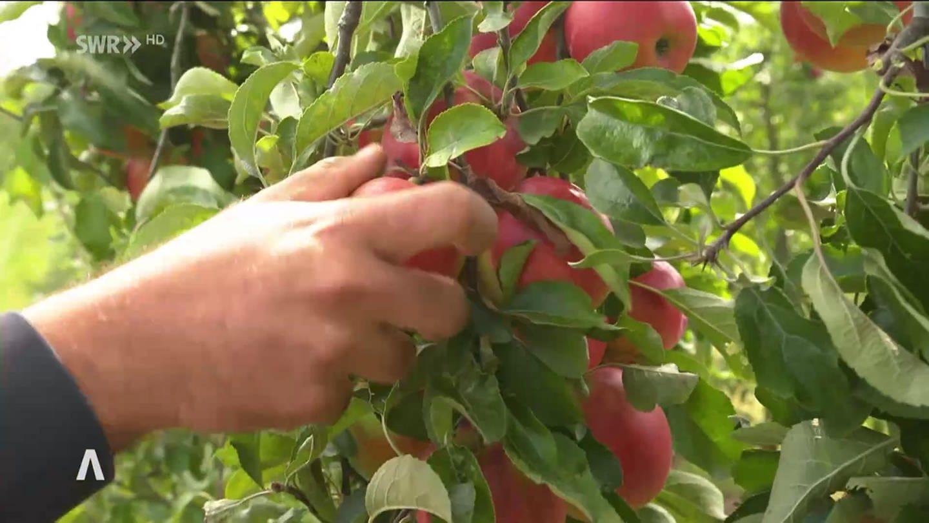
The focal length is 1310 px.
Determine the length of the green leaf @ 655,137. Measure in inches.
About 3.2 in, I think.
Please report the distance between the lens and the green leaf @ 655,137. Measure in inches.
Depth: 24.4 in.
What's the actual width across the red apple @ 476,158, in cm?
Just about 7.5 cm.
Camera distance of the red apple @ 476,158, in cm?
Roughly 68.6 cm.
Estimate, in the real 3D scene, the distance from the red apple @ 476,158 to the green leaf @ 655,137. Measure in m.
Roughly 0.107 m in a straight line.
